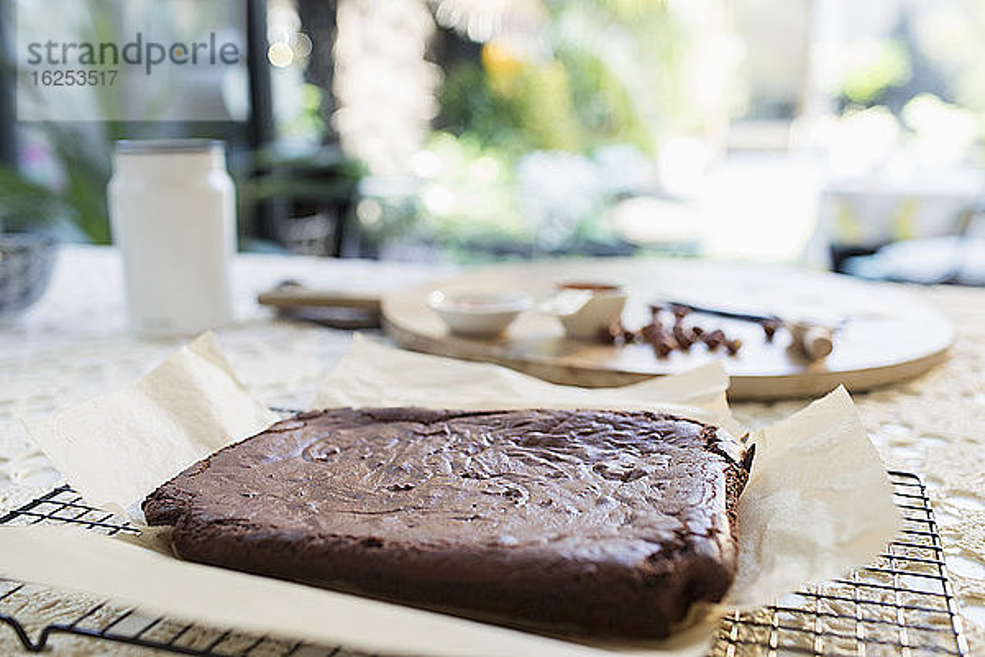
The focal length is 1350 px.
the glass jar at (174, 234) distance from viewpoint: 97 cm.
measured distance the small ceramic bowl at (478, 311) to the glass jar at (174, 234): 23 cm.
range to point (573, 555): 59 cm.
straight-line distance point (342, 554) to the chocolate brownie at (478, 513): 7 cm.
